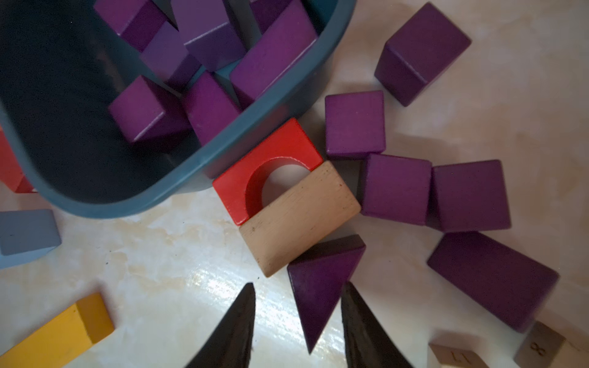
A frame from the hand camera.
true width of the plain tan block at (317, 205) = 28 millimeters
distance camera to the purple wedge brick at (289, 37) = 119 millimeters
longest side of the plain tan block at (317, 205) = 59 millimeters
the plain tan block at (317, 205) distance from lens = 105 millimeters
